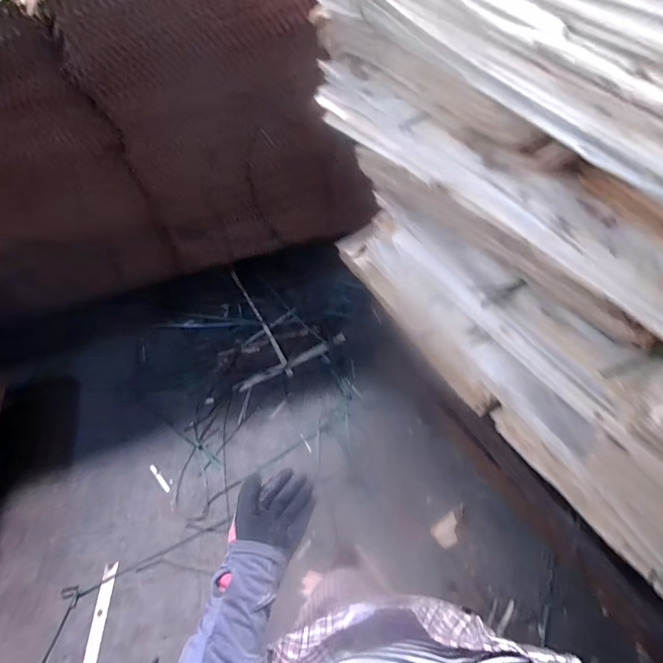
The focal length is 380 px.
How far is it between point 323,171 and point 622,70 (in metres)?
1.206

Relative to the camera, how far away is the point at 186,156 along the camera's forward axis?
4.396ft

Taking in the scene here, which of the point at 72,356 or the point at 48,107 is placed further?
the point at 72,356

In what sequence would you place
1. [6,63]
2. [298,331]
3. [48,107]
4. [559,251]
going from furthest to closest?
[298,331]
[48,107]
[6,63]
[559,251]

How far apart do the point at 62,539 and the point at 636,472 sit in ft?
5.264

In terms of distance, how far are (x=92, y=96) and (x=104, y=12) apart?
9.10 inches

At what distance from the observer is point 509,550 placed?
1.168 metres

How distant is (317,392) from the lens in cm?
149.6

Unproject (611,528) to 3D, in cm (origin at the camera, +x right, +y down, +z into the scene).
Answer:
(59.2, 41.6, 81.0)

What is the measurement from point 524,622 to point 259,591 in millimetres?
1073

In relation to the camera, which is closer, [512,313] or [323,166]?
[512,313]

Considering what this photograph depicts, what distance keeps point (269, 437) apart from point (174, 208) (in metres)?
0.960

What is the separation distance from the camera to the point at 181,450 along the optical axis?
1.402 metres

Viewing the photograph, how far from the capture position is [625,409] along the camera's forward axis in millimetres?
612

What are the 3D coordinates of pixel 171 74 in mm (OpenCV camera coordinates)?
(-463, -741, 1106)

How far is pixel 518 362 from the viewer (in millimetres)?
830

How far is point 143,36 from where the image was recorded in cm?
100.6

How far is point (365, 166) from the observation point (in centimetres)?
91.2

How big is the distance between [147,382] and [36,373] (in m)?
0.399

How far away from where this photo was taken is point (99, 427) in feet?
4.698

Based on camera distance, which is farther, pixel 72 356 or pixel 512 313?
pixel 72 356

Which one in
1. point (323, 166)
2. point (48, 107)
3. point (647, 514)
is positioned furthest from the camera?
point (323, 166)

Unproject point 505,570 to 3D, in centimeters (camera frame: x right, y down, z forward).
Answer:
(52.3, 72.0, 115.4)
